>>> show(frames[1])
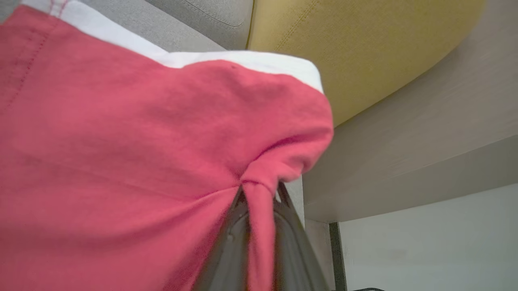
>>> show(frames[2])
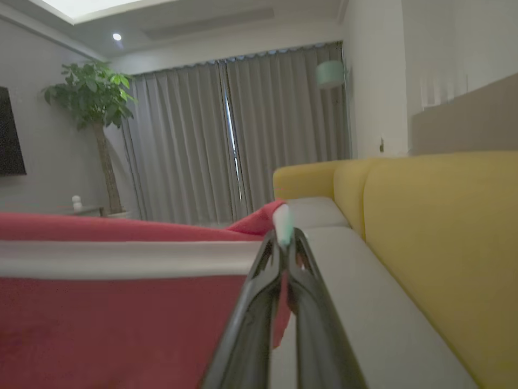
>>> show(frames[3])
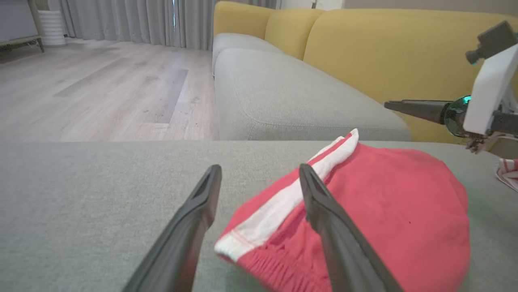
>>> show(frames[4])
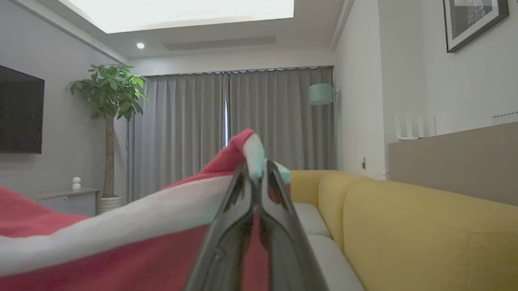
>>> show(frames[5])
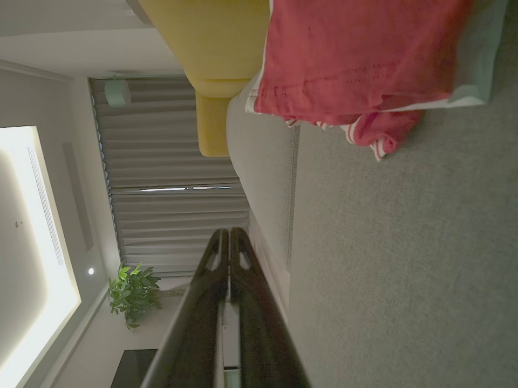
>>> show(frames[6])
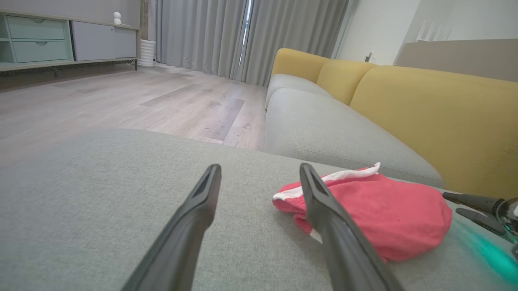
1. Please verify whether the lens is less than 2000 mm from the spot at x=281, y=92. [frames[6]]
yes
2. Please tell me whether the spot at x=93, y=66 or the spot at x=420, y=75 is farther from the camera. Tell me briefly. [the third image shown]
the spot at x=93, y=66
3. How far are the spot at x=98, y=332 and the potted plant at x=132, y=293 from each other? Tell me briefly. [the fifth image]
Roughly 646 mm.
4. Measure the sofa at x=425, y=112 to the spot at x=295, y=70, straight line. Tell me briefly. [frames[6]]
Estimated: 2002 mm.
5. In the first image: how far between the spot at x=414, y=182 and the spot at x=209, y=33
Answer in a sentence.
They're about 537 mm apart.
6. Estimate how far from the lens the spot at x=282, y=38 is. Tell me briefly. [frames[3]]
Maybe 1757 mm.
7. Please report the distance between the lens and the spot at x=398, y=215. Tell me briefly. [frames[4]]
Approximately 822 mm.
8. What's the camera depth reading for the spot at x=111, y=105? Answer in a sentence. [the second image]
Its depth is about 2912 mm.
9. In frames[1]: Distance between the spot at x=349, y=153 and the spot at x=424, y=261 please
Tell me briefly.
Around 367 mm.
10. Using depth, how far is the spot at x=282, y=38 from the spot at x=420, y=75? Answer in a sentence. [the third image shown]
It's about 1415 mm.
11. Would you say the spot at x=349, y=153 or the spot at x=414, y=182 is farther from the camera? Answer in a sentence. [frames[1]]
That's the spot at x=349, y=153.
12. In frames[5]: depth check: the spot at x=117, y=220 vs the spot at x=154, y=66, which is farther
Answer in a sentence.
The spot at x=117, y=220 is farther.
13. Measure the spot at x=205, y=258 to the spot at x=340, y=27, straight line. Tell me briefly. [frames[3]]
Around 1254 mm.
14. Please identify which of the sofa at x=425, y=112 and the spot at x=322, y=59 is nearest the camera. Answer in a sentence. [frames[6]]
The sofa at x=425, y=112 is closer.
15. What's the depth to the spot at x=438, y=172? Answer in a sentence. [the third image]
The depth is 214 mm.
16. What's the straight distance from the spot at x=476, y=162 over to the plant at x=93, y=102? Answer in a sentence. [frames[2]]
It's about 3252 mm.
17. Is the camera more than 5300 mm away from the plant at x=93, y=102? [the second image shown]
no
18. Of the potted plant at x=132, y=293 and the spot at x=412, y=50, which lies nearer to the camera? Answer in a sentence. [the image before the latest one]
Pretty sure it's the spot at x=412, y=50.
